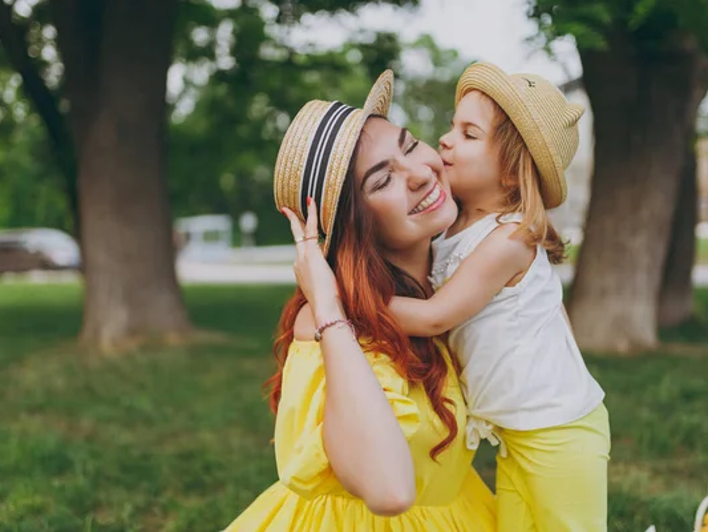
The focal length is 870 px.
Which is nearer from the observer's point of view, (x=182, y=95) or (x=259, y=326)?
(x=259, y=326)

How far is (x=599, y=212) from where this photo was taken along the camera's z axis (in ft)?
26.5

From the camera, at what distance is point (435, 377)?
6.85 ft

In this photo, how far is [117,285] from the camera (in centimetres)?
903

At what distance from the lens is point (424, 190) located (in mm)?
2073

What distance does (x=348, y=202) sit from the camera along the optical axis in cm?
202

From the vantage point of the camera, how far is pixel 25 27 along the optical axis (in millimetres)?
11120

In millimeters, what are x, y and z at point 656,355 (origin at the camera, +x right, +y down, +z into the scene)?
(2709, 802, 7770)

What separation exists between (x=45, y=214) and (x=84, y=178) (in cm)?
3266

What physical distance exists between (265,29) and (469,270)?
35.0ft

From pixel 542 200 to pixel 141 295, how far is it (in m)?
7.39

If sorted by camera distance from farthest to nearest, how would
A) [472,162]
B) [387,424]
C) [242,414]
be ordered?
[242,414]
[472,162]
[387,424]

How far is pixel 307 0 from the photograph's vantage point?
867 cm

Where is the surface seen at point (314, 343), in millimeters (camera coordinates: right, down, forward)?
(-92, 180, 2024)

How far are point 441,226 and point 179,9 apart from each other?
9.47m

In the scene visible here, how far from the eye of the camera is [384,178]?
2.04 m

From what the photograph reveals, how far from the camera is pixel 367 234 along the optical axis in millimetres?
2029

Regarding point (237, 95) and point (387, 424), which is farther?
point (237, 95)

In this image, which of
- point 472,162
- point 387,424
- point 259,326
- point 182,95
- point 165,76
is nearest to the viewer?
point 387,424

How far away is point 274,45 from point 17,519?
9.00m

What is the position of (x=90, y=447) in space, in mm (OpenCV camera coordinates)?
(-1569, 1081, 5215)

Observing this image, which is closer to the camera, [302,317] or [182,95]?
[302,317]

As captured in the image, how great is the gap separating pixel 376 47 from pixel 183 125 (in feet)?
23.7
